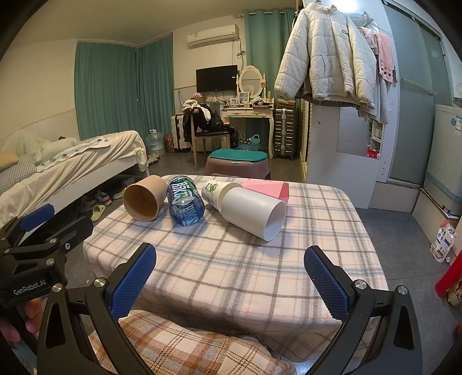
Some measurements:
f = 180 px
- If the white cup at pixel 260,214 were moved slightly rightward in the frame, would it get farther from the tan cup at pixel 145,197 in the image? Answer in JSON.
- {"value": "yes"}
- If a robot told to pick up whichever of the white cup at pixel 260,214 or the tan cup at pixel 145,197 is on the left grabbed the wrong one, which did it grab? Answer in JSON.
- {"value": "the white cup"}
